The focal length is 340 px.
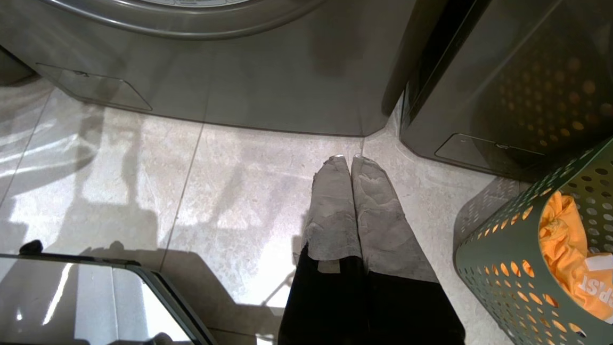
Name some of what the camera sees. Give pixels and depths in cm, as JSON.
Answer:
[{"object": "laundry basket", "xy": [512, 263], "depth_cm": 40.8}]

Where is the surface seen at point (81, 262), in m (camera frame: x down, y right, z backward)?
(0.113, -0.282, -0.436)

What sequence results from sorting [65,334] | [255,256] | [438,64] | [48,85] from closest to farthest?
[65,334]
[438,64]
[255,256]
[48,85]

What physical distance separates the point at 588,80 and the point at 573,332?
0.289 metres

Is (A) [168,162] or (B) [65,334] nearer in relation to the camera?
(B) [65,334]

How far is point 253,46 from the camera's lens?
46.0 cm

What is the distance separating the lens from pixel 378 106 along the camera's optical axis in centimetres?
59.2

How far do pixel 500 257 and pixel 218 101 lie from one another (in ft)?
1.674

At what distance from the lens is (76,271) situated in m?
0.433

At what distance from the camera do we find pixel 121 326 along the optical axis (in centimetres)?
42.2

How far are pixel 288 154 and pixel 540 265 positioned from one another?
482 millimetres

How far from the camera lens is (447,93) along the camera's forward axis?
497mm

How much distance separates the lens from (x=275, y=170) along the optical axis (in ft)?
2.316

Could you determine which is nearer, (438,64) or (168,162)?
(438,64)

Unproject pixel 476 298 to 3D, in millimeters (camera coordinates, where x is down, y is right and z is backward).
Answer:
(238, 319, -629)

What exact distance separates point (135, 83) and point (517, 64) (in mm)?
581

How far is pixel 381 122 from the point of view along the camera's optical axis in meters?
0.662

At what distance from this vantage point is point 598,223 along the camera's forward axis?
56.9cm
